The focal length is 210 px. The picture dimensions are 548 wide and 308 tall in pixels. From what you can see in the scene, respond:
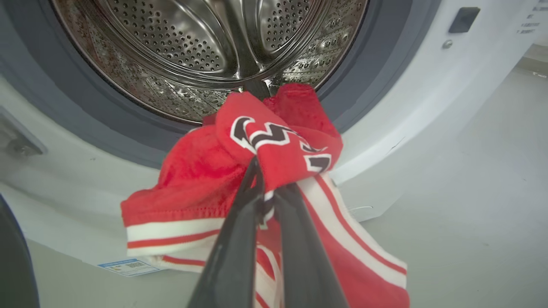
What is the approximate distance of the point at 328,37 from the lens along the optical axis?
490 mm

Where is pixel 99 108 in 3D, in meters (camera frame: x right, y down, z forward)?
(-0.170, -0.039, 0.203)

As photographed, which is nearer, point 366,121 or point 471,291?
point 366,121

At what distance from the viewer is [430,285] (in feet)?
1.474

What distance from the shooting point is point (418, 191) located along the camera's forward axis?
0.613m

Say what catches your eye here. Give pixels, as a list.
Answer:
- soft bright red jersey (201, 171)

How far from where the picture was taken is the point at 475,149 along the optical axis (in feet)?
2.341

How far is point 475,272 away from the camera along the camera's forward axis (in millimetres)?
458

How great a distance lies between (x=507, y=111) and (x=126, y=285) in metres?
1.466

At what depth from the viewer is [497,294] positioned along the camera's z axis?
1.389 ft

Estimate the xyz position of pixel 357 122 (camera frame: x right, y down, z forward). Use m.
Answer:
(0.106, -0.033, 0.263)

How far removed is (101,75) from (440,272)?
0.719 meters

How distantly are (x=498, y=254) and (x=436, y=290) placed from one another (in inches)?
7.89

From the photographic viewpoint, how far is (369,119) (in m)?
0.265

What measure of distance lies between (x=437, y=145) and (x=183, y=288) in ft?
1.835

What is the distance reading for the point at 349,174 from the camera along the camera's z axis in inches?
12.61

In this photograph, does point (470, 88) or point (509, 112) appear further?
point (509, 112)

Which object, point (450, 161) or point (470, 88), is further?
point (450, 161)
